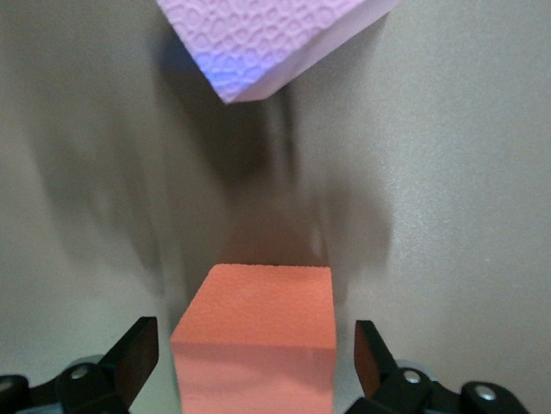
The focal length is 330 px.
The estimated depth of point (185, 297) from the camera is 0.18 m.
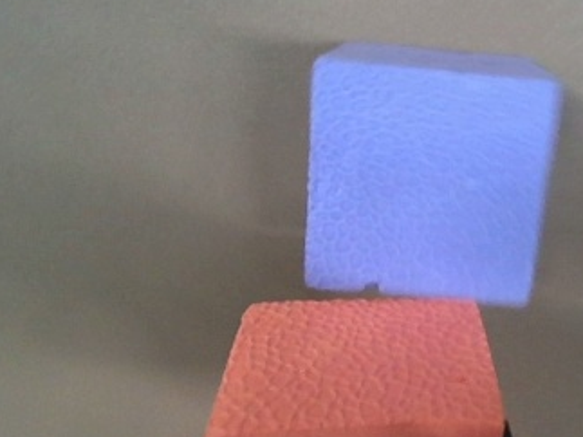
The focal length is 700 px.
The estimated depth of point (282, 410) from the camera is 0.14 m.
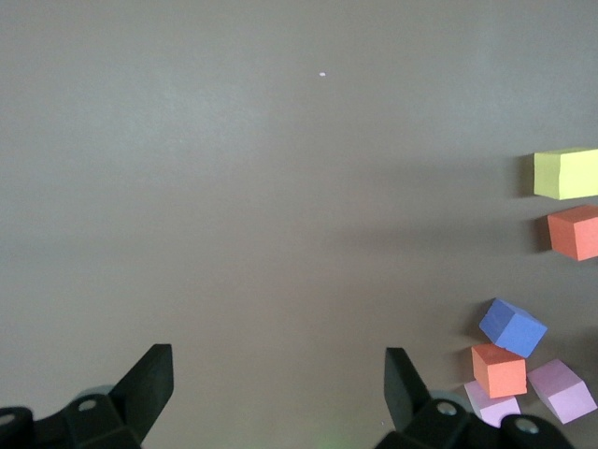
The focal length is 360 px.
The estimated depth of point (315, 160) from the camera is 0.55 m.
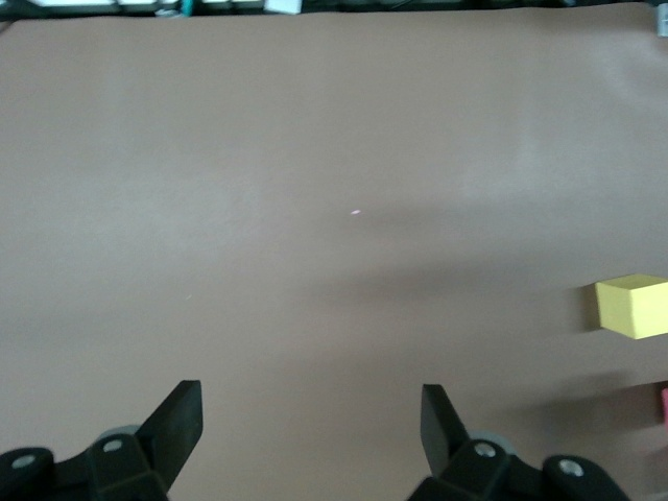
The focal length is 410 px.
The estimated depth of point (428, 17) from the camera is 0.50 m.
